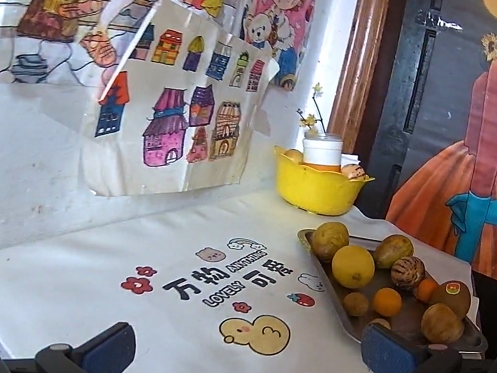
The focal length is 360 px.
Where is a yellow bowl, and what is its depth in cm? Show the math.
Location: (317, 191)
Endpoints: (276, 173), (355, 199)
Size in the image = sqrt((355 - 276)**2 + (199 - 173)**2) = 83 px
Physical size ~ 17.1 cm
Depth = focal length * physical size / size in the image = 360 * 17.1 / 83 = 74.2 cm
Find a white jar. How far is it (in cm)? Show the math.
Location: (322, 148)
Endpoints: (303, 150), (341, 152)
Size in the image = sqrt((341 - 303)**2 + (152 - 150)**2) = 38 px
Physical size ~ 7.8 cm
Depth = focal length * physical size / size in the image = 360 * 7.8 / 38 = 73.9 cm
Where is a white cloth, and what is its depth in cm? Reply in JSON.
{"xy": [57, 289], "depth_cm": 29.5}
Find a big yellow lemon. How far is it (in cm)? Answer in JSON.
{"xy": [352, 263], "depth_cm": 42.5}
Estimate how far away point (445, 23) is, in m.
0.769
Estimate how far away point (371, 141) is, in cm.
97.1
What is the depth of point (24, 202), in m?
0.334
